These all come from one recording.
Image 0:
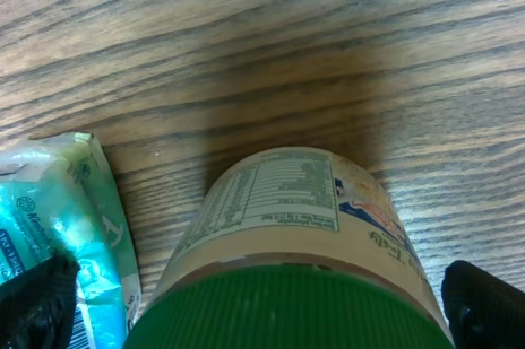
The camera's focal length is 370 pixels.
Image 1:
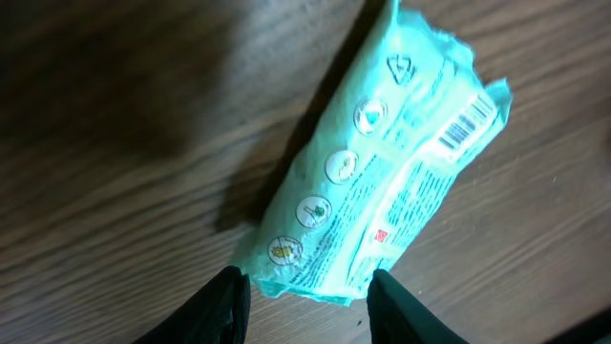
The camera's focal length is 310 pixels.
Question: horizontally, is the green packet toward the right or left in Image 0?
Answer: left

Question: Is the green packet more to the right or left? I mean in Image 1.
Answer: right

